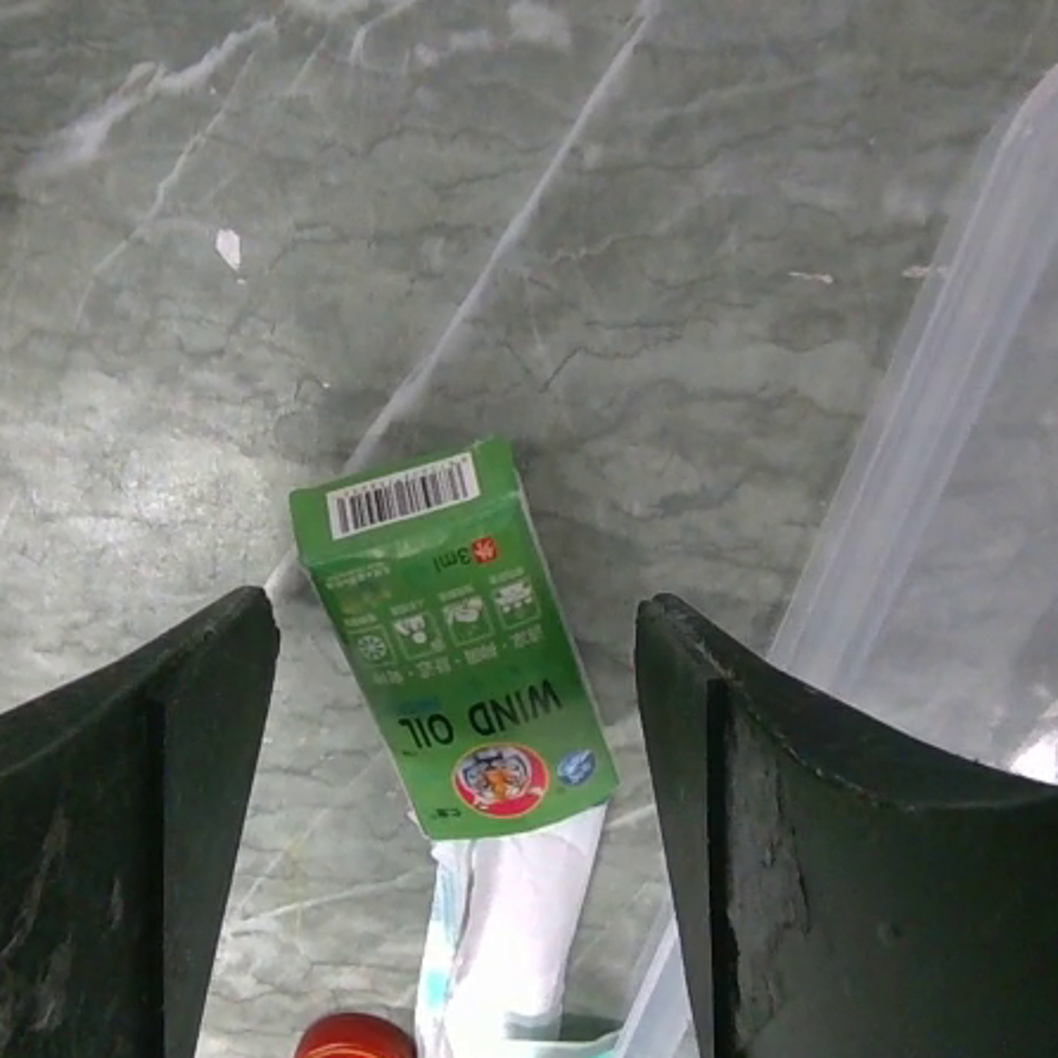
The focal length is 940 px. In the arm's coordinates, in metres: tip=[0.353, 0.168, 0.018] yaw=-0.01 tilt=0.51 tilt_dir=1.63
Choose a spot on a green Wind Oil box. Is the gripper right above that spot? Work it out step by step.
Green Wind Oil box: at (421, 558)
Going straight down, the gripper lands at: (470, 599)
Offset right in the image ≈ -0.006 m
Offset up in the image ≈ 0.013 m
Image right, in the arm's axes = (cos(yaw), sin(yaw)) = (cos(-0.01), sin(-0.01)) = (1.000, -0.010)
Image up, in the arm's axes = (-sin(yaw), cos(yaw)) = (0.010, 1.000)
Move = offset right × image right + offset up × image up = -0.006 × (1.000, -0.010) + 0.013 × (0.010, 1.000) = (-0.006, 0.013) m
Goal = tip + move = (0.353, 0.168) + (-0.006, 0.013) = (0.347, 0.181) m
Length of the move = √((-0.006)² + 0.013²) = 0.014 m
Lined up (within 0.02 m)? 0.014 < 0.02, so yes
